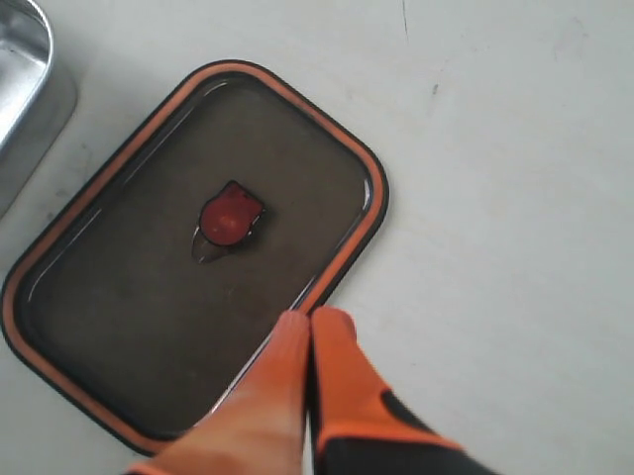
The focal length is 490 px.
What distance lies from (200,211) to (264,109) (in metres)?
0.079

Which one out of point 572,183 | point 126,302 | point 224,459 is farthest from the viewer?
point 572,183

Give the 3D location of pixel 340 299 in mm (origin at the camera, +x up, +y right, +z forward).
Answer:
(-51, 15, 306)

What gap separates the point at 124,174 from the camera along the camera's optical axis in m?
0.305

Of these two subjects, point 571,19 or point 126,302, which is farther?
point 571,19

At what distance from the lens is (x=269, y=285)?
0.989 feet

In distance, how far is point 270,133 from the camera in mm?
318

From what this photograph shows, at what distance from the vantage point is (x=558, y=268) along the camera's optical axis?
0.322 meters

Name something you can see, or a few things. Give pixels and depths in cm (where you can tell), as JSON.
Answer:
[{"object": "steel lunch box", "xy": [23, 90]}, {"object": "dark lid", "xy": [130, 327], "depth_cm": 29.1}]

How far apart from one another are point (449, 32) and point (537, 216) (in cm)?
14.0

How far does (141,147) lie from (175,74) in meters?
0.055

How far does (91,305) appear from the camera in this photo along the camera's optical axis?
291 mm

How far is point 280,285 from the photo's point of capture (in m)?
0.302

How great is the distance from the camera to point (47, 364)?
0.907ft

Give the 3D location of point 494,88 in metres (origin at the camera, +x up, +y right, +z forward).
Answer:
(0.089, 0.123, 0.339)

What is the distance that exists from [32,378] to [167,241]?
0.107m

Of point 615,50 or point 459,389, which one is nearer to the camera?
point 459,389

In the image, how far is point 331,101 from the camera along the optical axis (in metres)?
0.327
